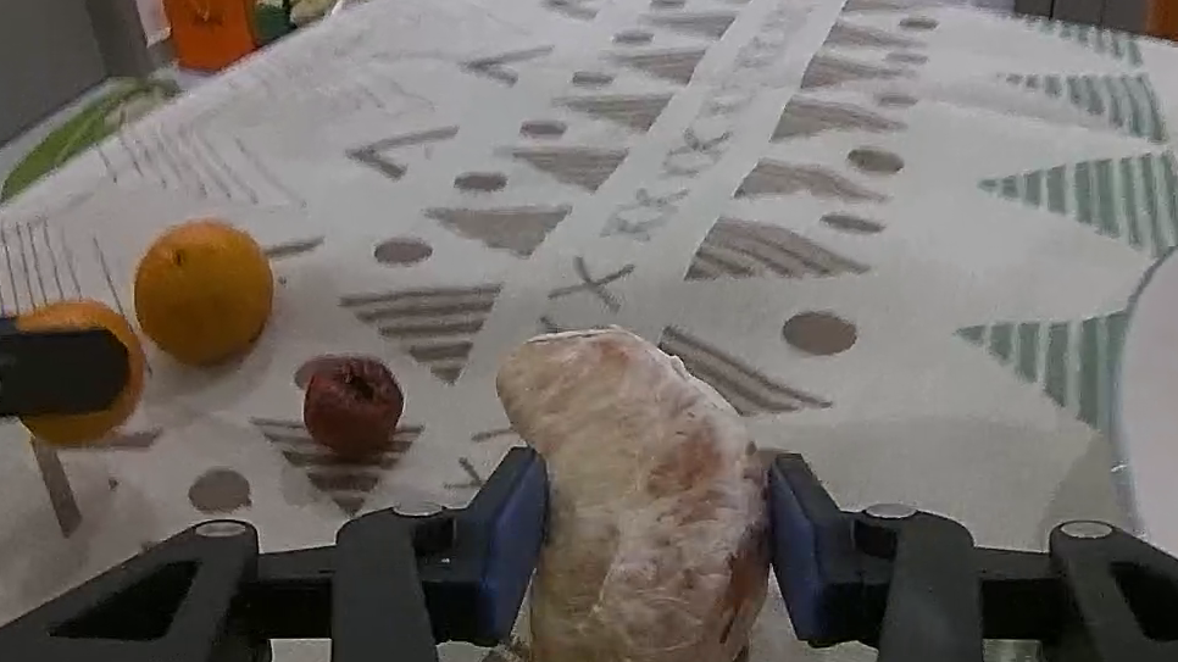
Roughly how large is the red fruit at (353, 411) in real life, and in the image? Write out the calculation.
Physical size ≈ 2.5 cm
Edge pixels: (353, 356), (353, 459)
Size in pixels = 459 - 356 = 103 px
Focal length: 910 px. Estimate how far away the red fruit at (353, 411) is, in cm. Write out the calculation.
Depth = focal length · physical size / size in pixels = 910 · 2.5 / 103 = 22.1 cm
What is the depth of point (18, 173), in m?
1.999
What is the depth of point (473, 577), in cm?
9.0
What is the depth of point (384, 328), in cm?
24.7
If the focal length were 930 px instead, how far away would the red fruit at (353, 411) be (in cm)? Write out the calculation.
Depth = focal length · physical size / size in pixels = 930 · 2.5 / 103 = 22.6 cm
